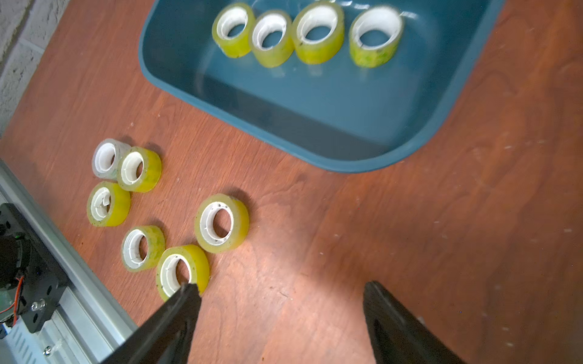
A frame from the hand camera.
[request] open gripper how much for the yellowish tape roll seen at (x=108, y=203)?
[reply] 5.1 centimeters.
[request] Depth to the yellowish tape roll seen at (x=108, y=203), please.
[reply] 24.6 centimeters.
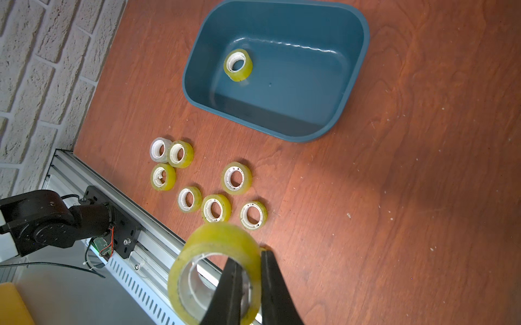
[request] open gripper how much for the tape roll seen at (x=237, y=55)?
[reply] 4.8 centimeters.
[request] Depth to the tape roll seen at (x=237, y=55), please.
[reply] 31.6 centimeters.
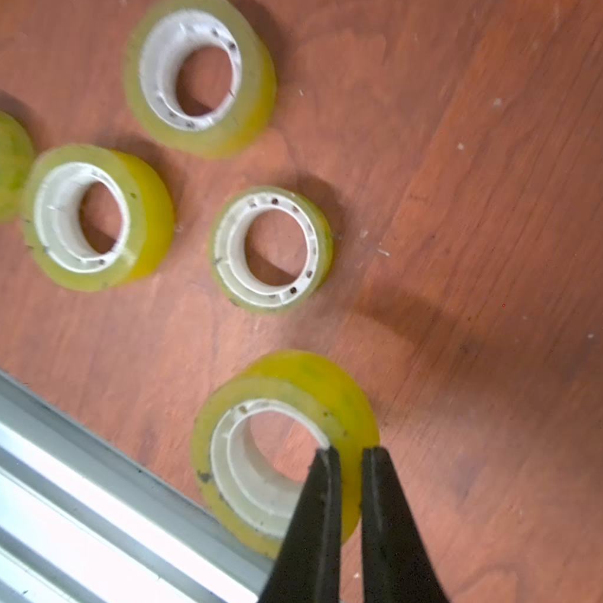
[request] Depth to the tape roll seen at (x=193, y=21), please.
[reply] 13.2 centimeters.
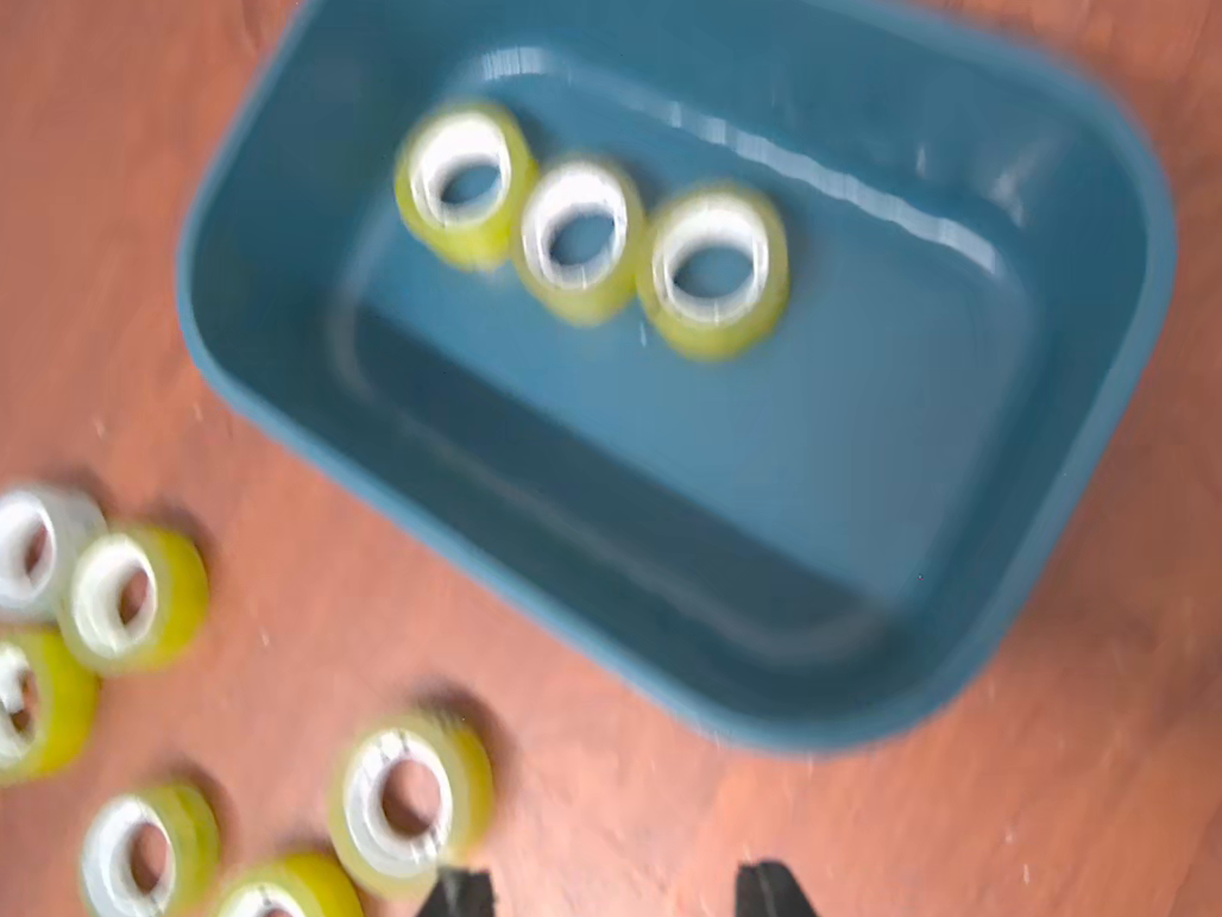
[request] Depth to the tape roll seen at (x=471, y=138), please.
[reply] 27.6 centimeters.
